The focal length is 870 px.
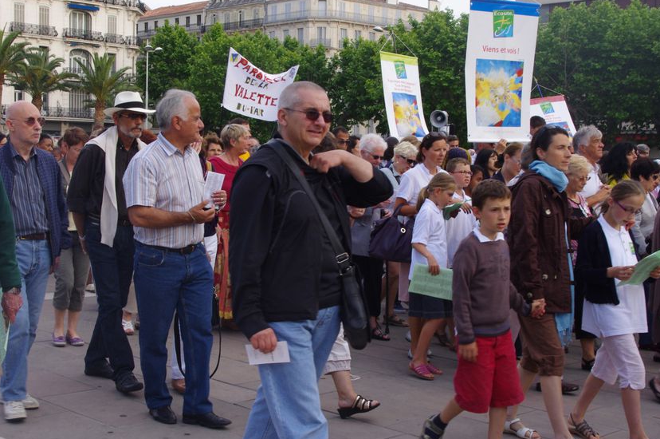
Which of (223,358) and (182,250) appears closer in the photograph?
(182,250)

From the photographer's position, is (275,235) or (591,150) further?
(591,150)

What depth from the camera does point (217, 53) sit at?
69.0m

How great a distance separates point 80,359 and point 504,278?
400 centimetres

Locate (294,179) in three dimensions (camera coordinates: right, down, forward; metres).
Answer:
(-0.15, -0.17, 3.68)

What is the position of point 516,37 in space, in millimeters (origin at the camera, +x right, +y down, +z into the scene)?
(2270, -2223, 10710)

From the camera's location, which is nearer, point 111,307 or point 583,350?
point 111,307

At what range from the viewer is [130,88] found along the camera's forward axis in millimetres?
60488

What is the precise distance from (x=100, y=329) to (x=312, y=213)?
3.54 metres

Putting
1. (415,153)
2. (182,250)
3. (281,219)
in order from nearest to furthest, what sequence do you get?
1. (281,219)
2. (182,250)
3. (415,153)

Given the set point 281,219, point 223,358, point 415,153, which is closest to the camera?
point 281,219

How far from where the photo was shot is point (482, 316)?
5.06 metres

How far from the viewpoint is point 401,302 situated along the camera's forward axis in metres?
10.8

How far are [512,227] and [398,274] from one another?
3.74 m

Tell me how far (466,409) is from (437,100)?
5011 centimetres

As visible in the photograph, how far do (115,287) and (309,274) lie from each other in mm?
3192

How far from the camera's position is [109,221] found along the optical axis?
250 inches

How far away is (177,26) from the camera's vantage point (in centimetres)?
7203

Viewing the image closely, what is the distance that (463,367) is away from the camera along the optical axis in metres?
5.02

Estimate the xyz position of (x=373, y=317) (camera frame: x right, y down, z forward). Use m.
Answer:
(0.44, 0.99, 8.84)

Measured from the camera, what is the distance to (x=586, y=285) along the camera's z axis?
18.7ft

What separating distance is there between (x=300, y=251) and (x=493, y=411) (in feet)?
6.64

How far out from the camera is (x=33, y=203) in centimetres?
595
